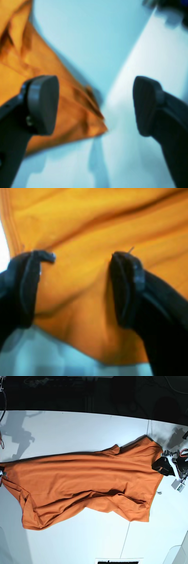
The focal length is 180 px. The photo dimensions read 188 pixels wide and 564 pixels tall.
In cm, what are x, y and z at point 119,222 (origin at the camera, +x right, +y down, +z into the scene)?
(1.7, -3.9, 11.9)

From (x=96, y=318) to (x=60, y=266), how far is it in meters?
0.04

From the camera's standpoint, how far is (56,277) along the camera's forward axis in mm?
106

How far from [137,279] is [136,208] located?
69mm

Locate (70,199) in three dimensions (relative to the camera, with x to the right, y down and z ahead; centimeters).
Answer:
(-1.5, -5.2, 11.1)

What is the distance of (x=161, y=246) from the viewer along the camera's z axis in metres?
0.12

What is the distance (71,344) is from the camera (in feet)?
0.37

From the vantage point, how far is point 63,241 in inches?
4.30

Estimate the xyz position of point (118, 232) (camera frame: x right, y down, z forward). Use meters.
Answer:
(0.016, -0.032, 0.117)

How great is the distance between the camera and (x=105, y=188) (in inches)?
4.53

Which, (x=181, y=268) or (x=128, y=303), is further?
(x=181, y=268)

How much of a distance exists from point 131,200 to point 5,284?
3.71 inches

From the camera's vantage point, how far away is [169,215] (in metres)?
0.13

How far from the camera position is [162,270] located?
123mm

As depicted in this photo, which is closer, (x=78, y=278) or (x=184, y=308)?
(x=184, y=308)

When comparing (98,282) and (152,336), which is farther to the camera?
(98,282)

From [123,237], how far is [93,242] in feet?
0.07

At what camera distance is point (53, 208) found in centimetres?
10.8

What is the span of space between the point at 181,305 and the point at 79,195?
8.8 cm

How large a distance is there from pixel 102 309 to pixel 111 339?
0.02 meters

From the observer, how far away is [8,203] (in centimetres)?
10.5
